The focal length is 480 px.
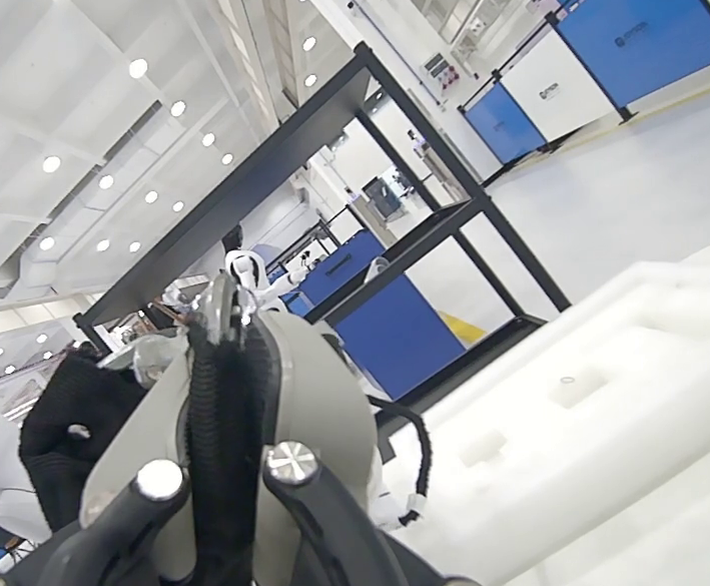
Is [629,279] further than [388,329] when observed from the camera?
No

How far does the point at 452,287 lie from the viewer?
11.166ft

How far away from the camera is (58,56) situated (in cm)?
423.3

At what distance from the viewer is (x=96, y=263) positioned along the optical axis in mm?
6077

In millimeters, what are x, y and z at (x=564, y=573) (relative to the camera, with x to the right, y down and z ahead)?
(131, 175, 310)

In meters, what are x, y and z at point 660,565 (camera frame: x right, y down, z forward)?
(0.169, 0.149, 0.280)

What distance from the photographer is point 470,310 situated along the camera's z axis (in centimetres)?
283.0

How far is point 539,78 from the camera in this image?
15.564ft

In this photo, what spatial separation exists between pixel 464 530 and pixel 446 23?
7.523 m

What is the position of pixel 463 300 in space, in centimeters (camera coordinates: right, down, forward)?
(60.0, 4.8, 304.9)

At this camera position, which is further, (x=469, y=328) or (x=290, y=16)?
(x=290, y=16)

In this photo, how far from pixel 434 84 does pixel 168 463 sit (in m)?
5.063

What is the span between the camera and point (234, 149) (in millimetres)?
6719

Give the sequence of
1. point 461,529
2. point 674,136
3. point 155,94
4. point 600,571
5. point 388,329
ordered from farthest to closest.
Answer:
point 155,94 > point 674,136 > point 388,329 > point 461,529 > point 600,571

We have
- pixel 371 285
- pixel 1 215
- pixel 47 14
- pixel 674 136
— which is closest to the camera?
pixel 371 285

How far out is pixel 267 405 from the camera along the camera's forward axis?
3.94 inches

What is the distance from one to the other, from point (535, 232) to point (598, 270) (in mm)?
1271

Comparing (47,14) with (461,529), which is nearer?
(461,529)

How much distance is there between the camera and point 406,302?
2.369 meters

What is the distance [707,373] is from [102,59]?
5785 mm

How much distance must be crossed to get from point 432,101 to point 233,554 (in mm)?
5088

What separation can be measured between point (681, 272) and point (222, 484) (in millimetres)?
475

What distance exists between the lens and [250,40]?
5632 millimetres
